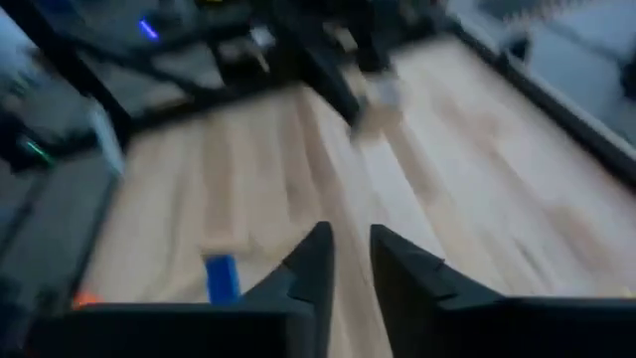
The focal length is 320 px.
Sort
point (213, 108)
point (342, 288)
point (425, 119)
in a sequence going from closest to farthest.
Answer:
1. point (342, 288)
2. point (425, 119)
3. point (213, 108)

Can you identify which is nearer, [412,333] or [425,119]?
[412,333]

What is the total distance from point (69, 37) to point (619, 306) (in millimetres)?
704

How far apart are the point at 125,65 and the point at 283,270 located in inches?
26.26

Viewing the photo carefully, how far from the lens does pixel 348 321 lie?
34.8 centimetres

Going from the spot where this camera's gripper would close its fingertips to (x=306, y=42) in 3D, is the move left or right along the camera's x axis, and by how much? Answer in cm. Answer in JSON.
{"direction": "left", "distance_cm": 2.1}

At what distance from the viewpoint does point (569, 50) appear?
1879 millimetres

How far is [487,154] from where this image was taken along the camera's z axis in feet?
1.476

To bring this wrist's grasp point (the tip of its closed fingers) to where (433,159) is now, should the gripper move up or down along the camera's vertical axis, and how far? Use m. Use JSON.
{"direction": "up", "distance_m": 0.049}

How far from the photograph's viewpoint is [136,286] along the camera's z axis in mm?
432

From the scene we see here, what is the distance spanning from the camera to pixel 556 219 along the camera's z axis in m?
0.367

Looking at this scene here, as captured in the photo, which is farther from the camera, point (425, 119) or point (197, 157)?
point (197, 157)

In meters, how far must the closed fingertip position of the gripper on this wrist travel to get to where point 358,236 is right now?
0.312

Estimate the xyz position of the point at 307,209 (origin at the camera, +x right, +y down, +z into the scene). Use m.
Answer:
(-0.021, 0.041, 0.463)

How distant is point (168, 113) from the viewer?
711mm

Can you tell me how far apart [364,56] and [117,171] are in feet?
1.920

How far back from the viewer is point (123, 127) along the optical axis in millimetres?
687

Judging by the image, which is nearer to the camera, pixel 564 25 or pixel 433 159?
pixel 433 159

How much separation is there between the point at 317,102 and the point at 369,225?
0.998 ft

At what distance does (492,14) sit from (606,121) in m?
1.182

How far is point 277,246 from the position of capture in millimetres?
432

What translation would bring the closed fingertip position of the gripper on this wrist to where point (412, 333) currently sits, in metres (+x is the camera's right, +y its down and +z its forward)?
(0.008, 0.013, -0.042)

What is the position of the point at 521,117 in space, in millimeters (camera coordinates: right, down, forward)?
(298, -94, 480)

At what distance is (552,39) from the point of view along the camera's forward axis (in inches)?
78.09

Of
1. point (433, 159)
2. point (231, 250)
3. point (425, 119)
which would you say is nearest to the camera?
point (231, 250)

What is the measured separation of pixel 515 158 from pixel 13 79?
13.857 ft

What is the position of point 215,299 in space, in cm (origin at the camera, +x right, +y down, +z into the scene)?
(-12.6, 14.0, 37.7)
